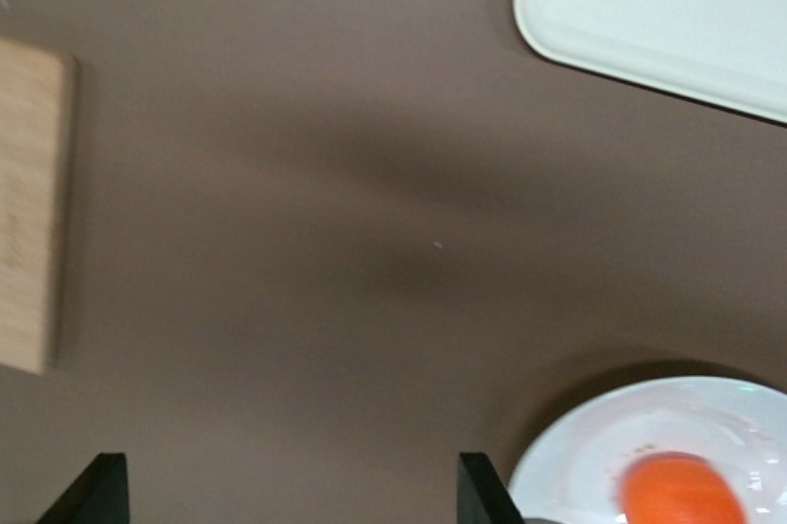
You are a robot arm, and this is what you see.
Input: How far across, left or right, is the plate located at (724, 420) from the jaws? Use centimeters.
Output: 27.7 to the right
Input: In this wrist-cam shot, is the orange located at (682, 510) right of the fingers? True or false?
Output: true
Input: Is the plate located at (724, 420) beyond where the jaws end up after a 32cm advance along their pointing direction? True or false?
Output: false
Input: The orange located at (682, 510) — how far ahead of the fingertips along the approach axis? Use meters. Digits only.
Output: 0.201
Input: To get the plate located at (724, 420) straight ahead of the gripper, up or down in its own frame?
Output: down
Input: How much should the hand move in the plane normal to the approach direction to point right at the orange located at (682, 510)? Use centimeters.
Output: 24.9 to the right, 13.0 down
